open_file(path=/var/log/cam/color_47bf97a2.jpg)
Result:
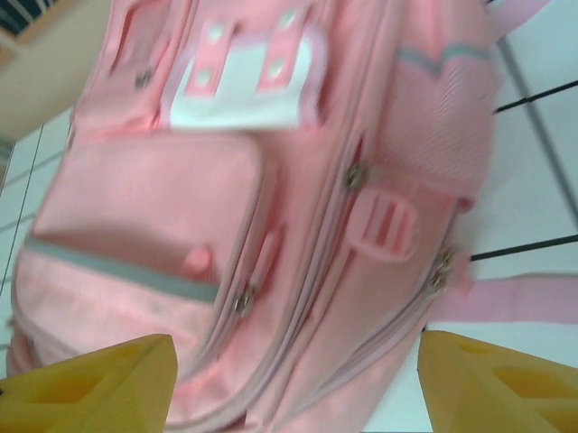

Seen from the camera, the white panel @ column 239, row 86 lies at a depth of twenty-two centimetres.
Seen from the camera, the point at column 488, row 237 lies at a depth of twenty-three centimetres.
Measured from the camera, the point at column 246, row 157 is nineteen centimetres away.
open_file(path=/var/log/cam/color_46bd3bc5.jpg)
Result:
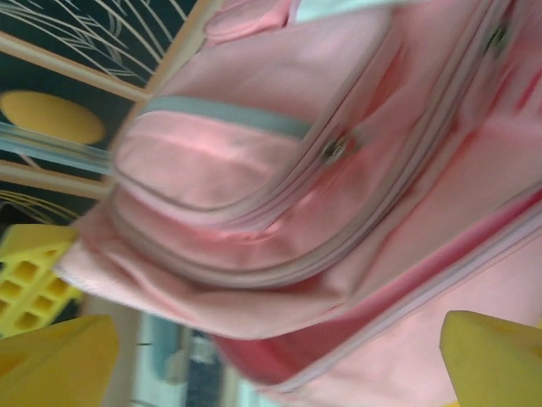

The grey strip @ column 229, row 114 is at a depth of seventeen centimetres.
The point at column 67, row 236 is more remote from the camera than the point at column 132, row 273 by three centimetres.
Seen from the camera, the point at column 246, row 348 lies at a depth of twenty-four centimetres.
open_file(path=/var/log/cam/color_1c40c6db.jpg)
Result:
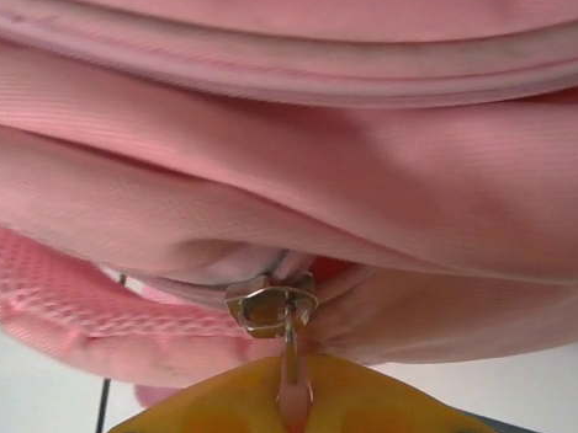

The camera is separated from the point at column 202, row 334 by ten centimetres.
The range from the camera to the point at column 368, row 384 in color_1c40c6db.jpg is eight centimetres.
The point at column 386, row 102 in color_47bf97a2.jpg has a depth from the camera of eighteen centimetres.
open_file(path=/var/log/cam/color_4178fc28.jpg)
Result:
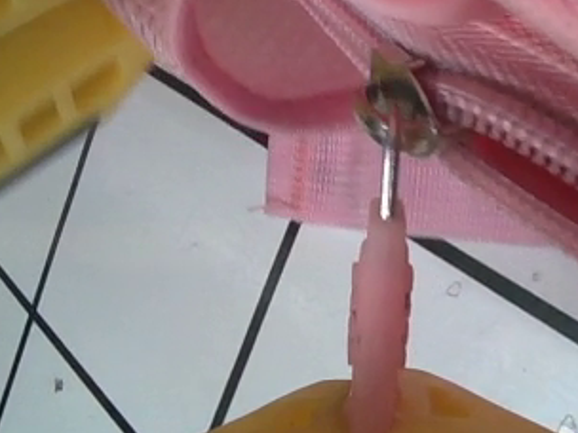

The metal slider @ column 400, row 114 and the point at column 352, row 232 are ten centimetres apart.
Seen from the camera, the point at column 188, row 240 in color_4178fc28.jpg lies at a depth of twenty-two centimetres.
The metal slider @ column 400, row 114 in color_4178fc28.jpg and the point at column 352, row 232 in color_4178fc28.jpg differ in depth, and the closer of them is the metal slider @ column 400, row 114 in color_4178fc28.jpg.
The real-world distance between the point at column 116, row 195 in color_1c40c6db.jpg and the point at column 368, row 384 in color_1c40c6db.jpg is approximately five centimetres.
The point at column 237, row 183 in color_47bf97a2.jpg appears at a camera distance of eighteen centimetres.
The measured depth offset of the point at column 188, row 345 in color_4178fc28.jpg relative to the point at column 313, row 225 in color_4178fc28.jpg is three centimetres.
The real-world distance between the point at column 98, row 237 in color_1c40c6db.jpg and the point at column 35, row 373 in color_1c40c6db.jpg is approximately twenty centimetres.
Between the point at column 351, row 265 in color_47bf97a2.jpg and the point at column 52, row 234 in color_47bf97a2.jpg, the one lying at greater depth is the point at column 52, row 234 in color_47bf97a2.jpg.
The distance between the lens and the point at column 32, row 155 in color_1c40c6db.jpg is eight centimetres.
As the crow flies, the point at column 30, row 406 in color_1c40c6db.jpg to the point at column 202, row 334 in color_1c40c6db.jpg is nineteen centimetres.
